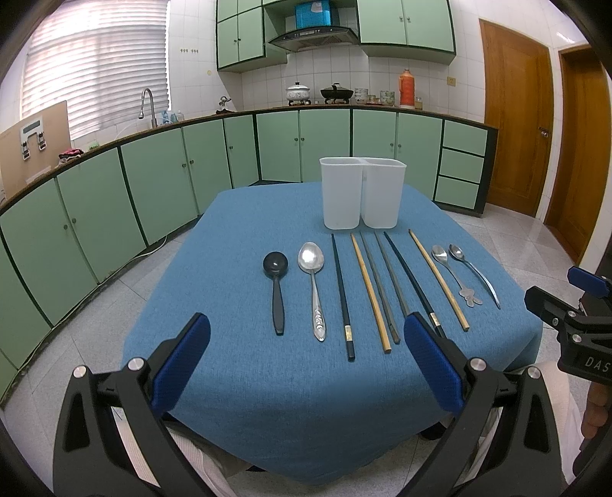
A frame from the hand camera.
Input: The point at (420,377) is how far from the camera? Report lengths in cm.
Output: 18.5
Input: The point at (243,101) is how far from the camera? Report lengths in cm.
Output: 243.2
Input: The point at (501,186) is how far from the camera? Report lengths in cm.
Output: 178.4
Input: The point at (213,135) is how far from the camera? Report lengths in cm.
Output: 157.8
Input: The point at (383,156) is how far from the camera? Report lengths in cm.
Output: 172.4
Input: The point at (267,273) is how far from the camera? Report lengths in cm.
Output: 32.8
